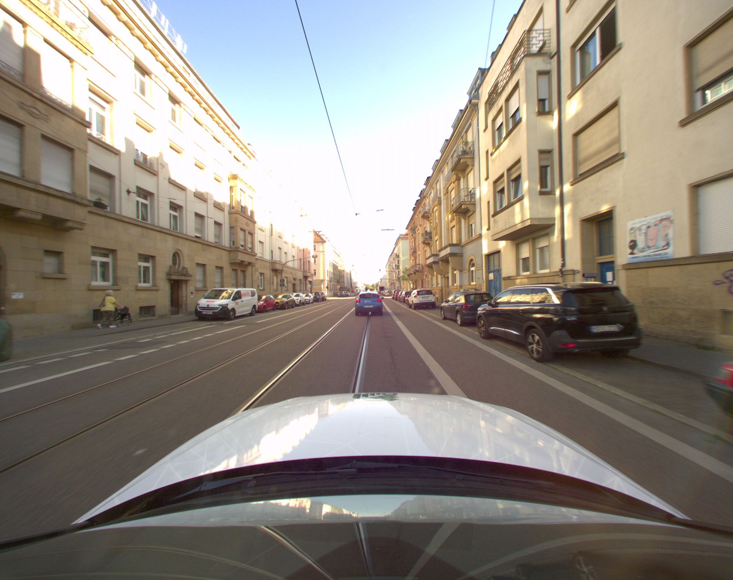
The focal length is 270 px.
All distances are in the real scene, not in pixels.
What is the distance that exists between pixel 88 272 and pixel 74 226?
221 centimetres

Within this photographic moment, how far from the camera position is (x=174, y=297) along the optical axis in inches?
703

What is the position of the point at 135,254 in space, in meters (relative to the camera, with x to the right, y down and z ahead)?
(-12.50, -1.77, 14.54)

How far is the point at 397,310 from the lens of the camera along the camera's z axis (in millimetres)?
21521

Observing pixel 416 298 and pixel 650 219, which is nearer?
pixel 650 219

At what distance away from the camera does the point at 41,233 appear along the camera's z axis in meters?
10.4

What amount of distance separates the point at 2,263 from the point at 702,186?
812 inches

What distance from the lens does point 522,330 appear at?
6416 millimetres

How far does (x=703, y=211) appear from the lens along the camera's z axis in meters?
6.26

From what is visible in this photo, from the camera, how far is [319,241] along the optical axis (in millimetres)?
71587

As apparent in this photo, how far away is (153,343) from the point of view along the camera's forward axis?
9068mm

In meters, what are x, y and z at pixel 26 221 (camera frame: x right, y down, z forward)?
(-12.52, -2.38, 9.95)

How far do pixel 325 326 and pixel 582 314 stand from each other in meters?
9.26

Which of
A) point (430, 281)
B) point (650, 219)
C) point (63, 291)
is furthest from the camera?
point (430, 281)

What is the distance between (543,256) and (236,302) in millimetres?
17186

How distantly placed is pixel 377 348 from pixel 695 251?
7.82 metres

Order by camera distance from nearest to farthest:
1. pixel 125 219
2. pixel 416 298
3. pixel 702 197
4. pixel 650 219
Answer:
pixel 702 197 → pixel 650 219 → pixel 125 219 → pixel 416 298

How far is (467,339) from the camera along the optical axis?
27.8ft

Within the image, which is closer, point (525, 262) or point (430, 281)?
point (525, 262)

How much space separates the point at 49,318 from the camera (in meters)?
10.6

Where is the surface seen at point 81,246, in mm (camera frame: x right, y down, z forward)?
(-12539, -1779, 11829)

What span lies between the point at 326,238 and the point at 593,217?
7298 centimetres

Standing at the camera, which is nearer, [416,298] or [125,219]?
[125,219]
